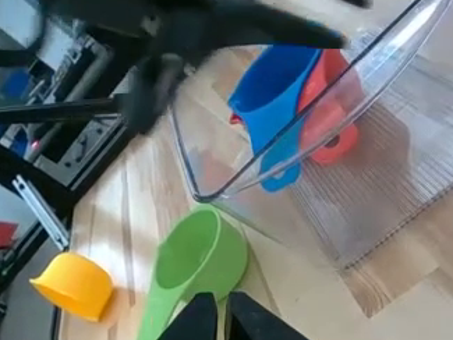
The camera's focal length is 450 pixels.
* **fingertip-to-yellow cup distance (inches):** 14.1
